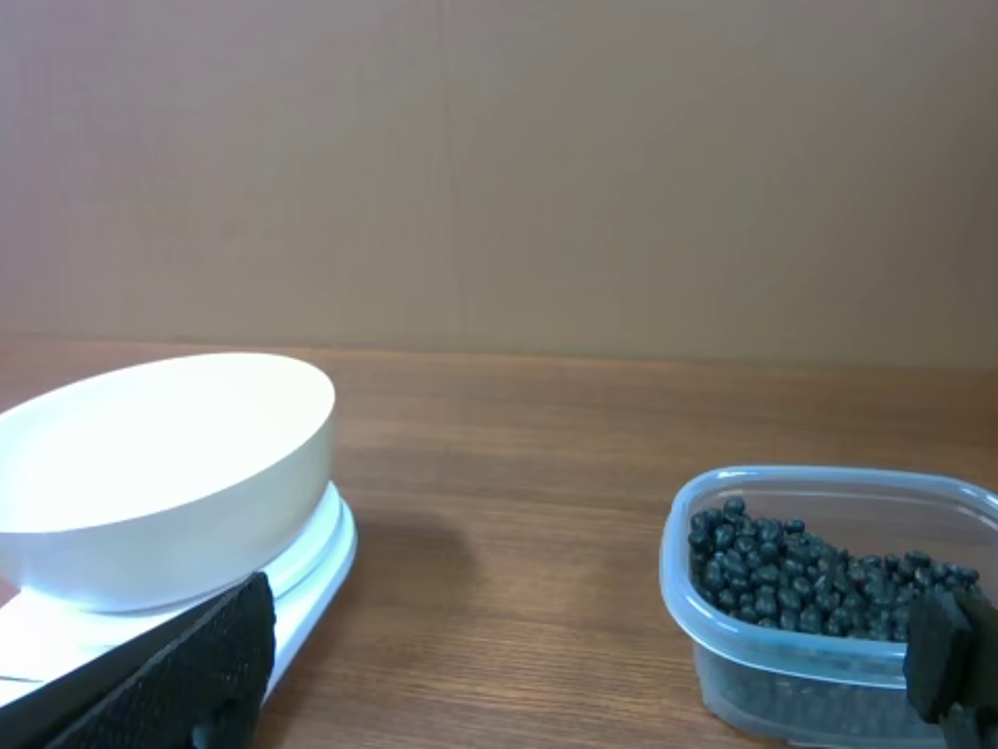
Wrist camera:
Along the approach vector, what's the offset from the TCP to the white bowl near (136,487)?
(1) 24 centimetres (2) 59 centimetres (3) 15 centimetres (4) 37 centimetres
1
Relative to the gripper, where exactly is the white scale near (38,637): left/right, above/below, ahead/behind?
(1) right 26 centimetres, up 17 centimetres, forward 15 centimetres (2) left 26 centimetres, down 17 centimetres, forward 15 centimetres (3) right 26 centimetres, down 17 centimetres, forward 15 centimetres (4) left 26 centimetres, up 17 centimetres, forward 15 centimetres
2
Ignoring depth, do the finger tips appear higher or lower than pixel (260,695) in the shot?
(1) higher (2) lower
1
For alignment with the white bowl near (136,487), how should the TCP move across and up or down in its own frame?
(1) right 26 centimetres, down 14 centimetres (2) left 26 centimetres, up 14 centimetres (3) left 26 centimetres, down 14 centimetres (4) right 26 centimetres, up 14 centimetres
3
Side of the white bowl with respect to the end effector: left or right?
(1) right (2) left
2
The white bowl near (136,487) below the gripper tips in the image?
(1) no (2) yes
1
